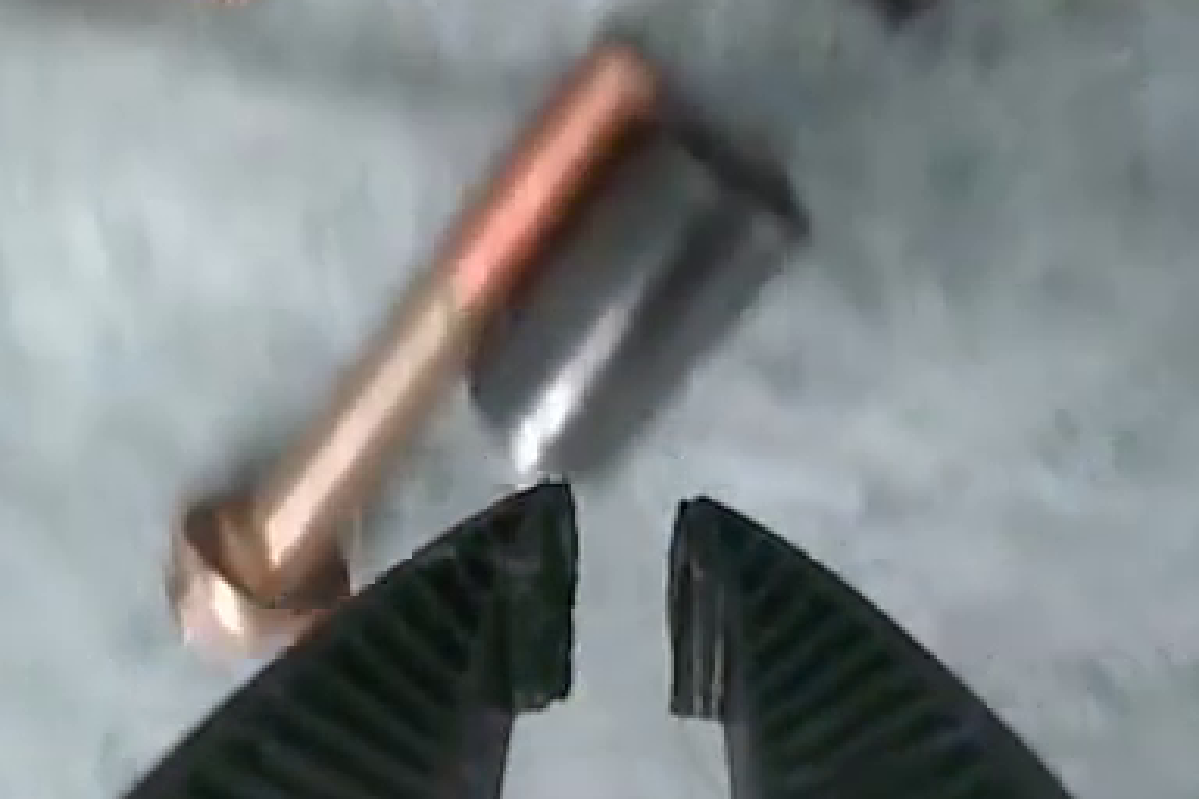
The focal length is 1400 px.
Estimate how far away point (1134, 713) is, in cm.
16.7
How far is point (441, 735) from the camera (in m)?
0.098
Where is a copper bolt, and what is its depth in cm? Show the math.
Location: (254, 575)
Endpoints: (190, 639), (656, 106)
Size in pixels = √((656 - 190)² + (639 - 106)²) = 708 px
Actual size ≈ 7.7 cm
Distance = focal length × actual size / size in pixels = 1400 × 7.7 / 708 = 15.2 cm
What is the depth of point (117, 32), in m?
0.138
